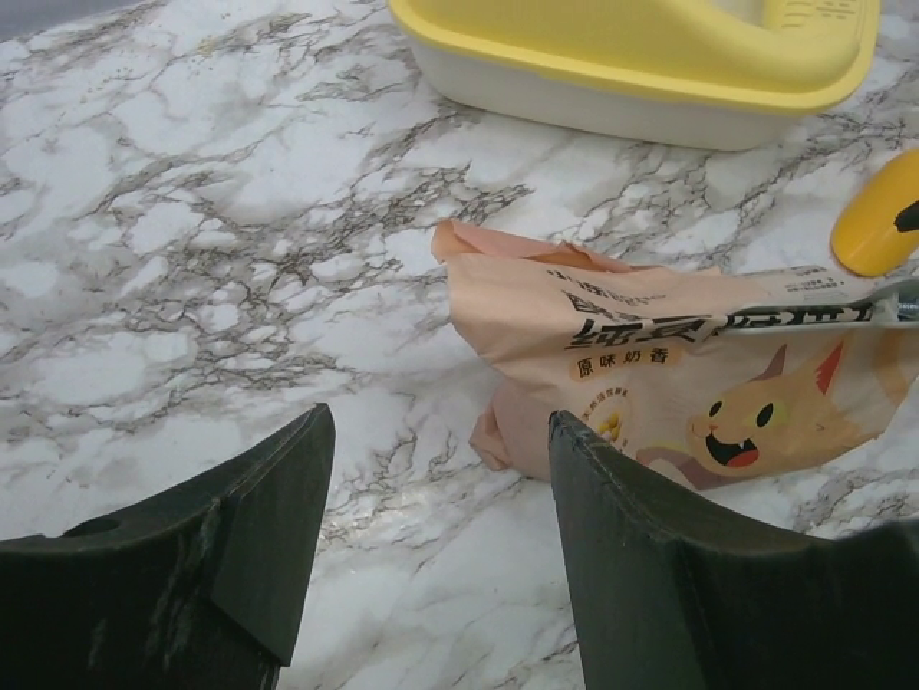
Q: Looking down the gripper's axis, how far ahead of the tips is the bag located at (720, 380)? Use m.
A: 0.078m.
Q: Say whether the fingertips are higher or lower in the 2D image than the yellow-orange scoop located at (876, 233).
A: Lower.
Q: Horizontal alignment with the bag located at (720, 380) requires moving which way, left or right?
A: Right.
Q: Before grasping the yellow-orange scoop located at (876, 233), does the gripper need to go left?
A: No.
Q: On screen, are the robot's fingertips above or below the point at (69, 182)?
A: Below.
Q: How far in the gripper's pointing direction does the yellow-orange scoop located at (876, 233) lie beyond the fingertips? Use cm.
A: 25.3cm.
